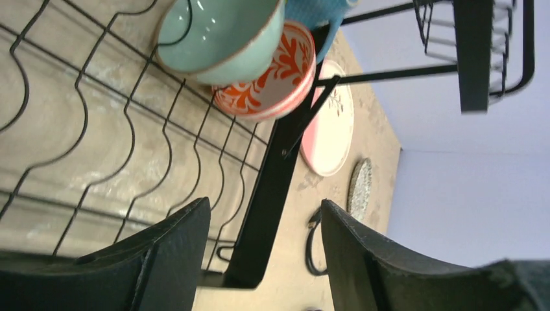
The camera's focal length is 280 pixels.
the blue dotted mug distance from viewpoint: 292 mm
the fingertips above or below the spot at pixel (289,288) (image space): above
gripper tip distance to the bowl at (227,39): 184 mm
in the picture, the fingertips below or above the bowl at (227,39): below
